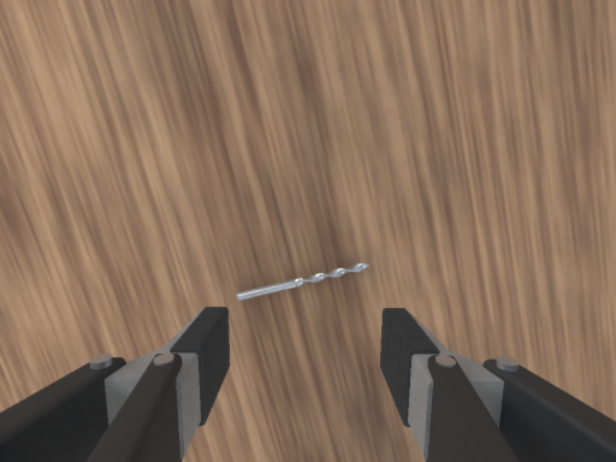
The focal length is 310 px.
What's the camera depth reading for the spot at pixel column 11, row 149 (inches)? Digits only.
5.4
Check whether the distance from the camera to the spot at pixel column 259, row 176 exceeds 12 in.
No
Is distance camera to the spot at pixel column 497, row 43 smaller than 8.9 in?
Yes
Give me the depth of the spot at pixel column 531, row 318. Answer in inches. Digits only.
5.9
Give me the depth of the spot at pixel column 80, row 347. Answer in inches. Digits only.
6.0
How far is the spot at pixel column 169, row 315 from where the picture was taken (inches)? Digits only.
5.9
